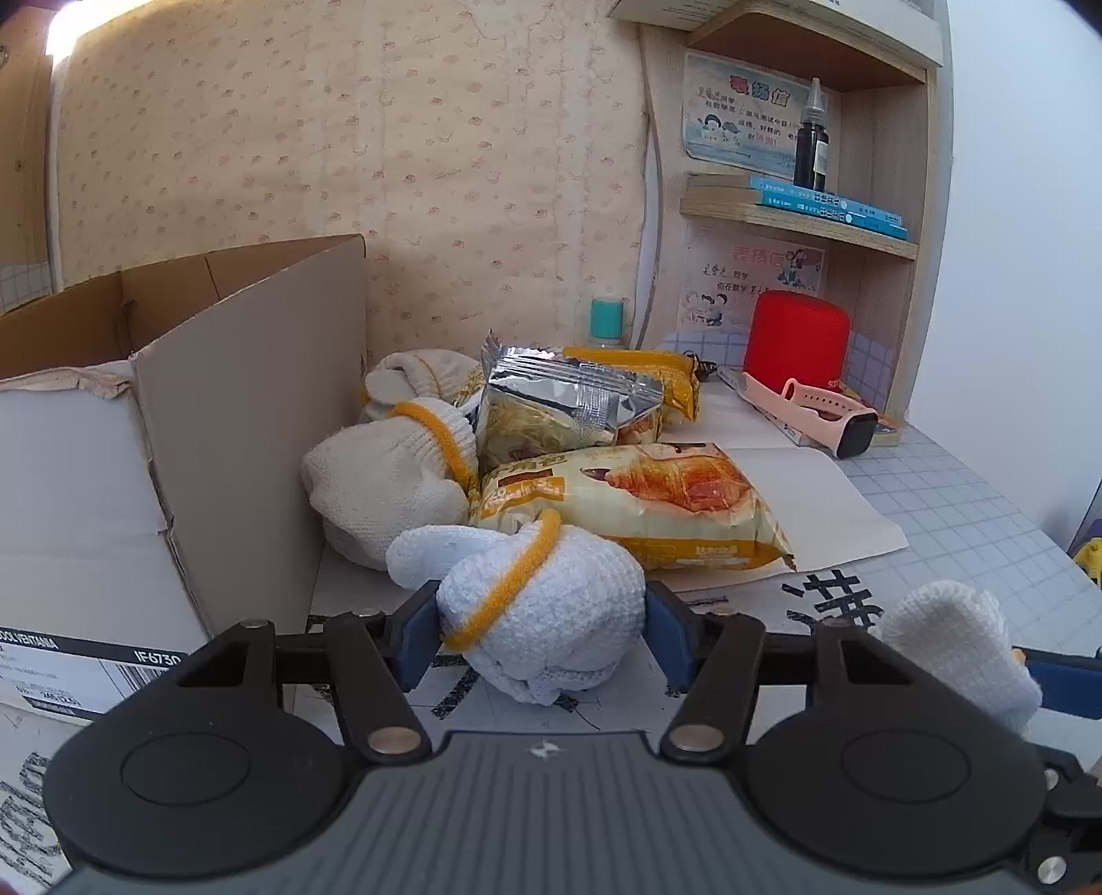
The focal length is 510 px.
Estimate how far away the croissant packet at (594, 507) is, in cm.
18.8
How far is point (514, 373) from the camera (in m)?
0.188
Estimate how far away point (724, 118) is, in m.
0.332
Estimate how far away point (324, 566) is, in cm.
20.1
